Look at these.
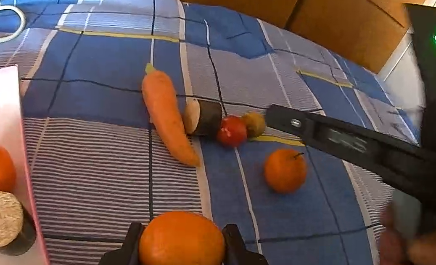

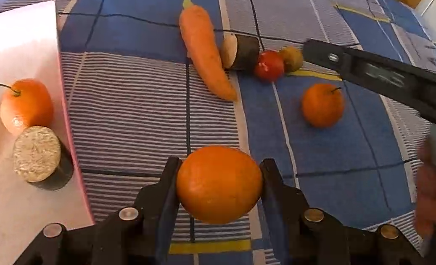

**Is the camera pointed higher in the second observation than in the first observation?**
No.

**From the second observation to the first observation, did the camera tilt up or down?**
Up.

